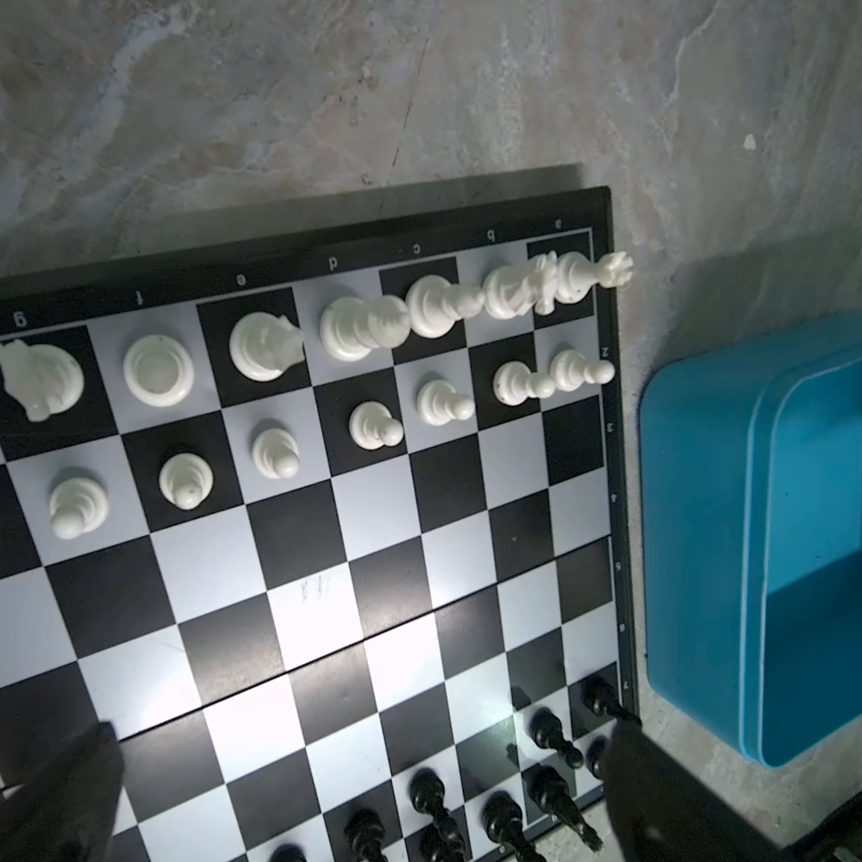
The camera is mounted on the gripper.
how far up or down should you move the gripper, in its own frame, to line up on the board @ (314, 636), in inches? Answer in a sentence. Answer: The gripper should go 2.2 in down.
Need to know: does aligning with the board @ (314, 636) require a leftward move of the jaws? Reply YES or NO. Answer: YES.
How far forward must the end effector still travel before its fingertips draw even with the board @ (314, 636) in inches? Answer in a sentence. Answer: It's 3.3 in.
